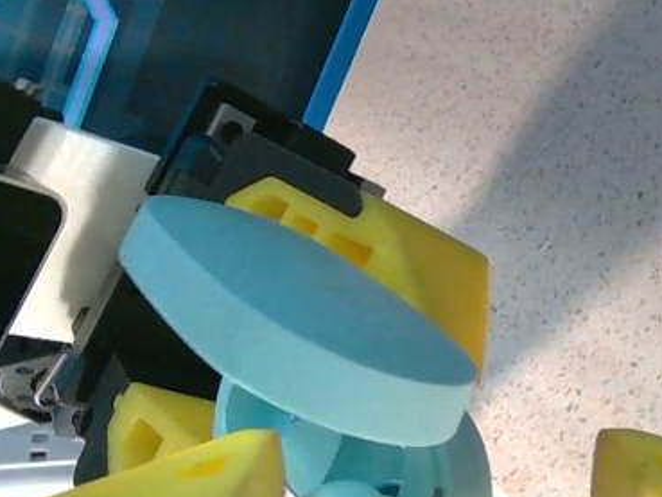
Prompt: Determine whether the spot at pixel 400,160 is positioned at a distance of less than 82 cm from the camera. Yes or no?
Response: yes

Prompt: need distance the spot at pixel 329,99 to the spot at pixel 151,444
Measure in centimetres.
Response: 60.3 cm

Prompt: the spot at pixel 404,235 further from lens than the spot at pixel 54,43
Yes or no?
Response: no

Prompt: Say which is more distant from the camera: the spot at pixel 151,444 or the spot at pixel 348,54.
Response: the spot at pixel 348,54

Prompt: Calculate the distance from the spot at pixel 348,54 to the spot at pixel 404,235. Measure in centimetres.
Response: 61.0 cm

